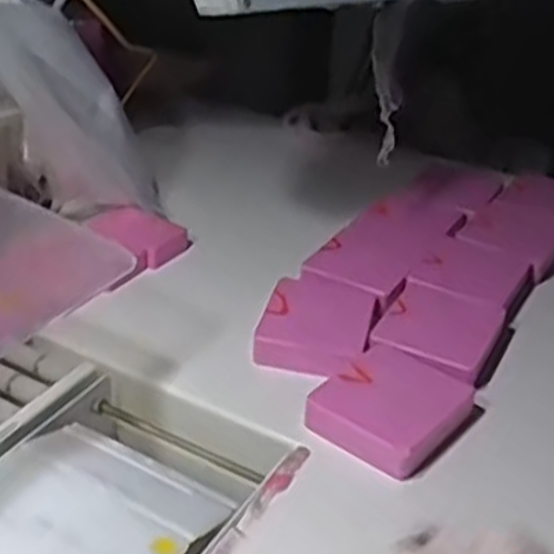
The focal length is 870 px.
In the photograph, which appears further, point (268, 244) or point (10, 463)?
point (268, 244)

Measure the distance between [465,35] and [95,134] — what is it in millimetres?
420

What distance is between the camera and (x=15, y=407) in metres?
0.498

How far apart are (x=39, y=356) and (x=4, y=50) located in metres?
0.213

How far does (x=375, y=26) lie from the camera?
0.566 m

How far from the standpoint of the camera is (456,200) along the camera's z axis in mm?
735

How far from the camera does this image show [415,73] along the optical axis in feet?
3.115

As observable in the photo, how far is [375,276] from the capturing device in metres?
0.615

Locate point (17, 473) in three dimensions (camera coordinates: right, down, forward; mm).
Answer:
(-134, 102, 444)

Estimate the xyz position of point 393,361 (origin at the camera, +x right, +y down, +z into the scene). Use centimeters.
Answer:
(7.0, 5.1, 52.7)

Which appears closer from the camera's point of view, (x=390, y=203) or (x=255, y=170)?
(x=390, y=203)

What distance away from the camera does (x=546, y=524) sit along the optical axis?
769 mm

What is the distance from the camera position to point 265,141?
0.863 meters

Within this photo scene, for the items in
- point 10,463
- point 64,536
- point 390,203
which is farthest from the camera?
point 390,203

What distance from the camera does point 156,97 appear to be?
934mm

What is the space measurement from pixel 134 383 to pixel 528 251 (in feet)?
1.023

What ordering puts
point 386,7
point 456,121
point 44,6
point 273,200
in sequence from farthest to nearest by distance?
1. point 456,121
2. point 273,200
3. point 44,6
4. point 386,7

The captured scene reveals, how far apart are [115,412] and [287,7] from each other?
26.2 centimetres

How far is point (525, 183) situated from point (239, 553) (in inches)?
18.75

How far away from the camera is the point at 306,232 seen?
30.11 inches

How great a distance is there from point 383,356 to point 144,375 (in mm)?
147

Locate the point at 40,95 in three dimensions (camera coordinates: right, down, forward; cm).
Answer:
(-16.7, -12.8, 60.6)
